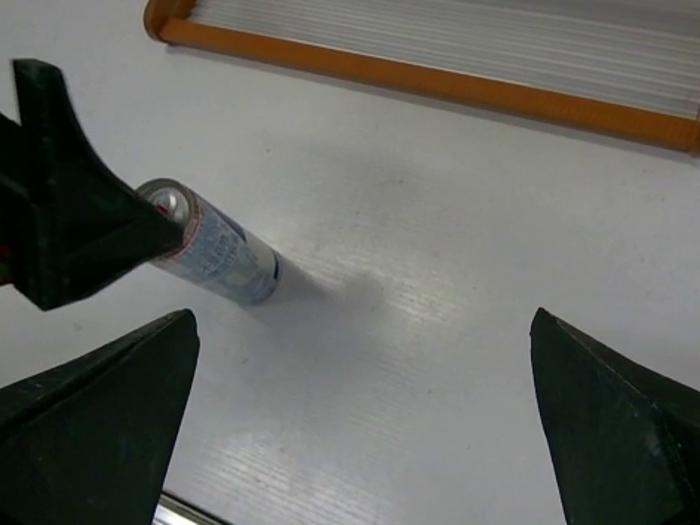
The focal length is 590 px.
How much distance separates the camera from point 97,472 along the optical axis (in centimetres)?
10.3

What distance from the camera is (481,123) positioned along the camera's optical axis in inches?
17.87

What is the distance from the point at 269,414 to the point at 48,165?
0.853 feet

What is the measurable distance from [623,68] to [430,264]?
21.0 centimetres

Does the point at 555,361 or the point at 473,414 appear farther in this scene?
the point at 473,414

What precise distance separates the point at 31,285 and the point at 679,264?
0.380m

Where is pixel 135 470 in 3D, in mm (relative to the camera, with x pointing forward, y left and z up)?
(118, 42, -41)

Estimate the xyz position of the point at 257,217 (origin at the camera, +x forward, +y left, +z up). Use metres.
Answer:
(0.491, 0.077, 0.038)

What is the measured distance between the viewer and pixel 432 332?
0.420 m

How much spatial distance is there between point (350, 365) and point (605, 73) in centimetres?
29.5

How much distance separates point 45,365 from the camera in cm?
51.3

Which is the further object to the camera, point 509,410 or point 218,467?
point 218,467

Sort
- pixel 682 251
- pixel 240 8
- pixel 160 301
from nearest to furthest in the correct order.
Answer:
pixel 682 251, pixel 160 301, pixel 240 8

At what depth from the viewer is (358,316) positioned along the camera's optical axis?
1.444ft

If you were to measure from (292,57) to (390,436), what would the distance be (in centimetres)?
32.4

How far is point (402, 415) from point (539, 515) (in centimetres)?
10.8

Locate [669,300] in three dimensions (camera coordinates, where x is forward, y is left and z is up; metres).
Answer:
(0.377, -0.214, -0.025)

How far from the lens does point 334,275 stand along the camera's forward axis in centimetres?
45.5

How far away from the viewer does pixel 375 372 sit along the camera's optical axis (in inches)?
16.70

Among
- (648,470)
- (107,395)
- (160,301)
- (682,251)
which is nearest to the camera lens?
(648,470)

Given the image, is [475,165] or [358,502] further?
[475,165]

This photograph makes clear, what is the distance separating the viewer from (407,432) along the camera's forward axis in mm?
406

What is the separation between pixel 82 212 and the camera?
262 mm
